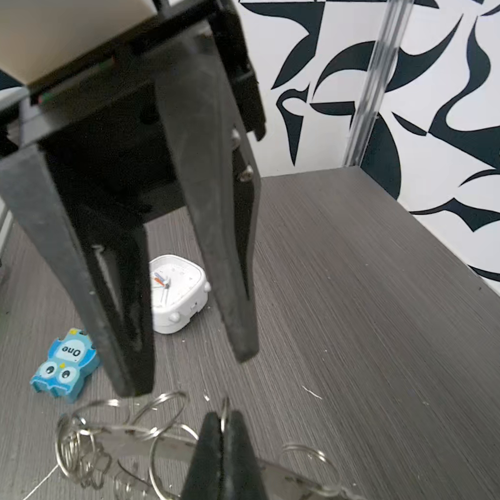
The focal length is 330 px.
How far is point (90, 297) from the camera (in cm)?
9.7
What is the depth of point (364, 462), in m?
0.314
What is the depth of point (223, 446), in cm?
7.6
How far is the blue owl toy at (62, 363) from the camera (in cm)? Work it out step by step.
Real size ≈ 5.1 cm
Edge pixels: (48, 353), (85, 378)
Size in pixels = √((85 − 48)² + (378 − 353)²) = 45 px
Depth = focal length × real size / size in pixels = 330 × 5.1 / 45 = 37.4 cm
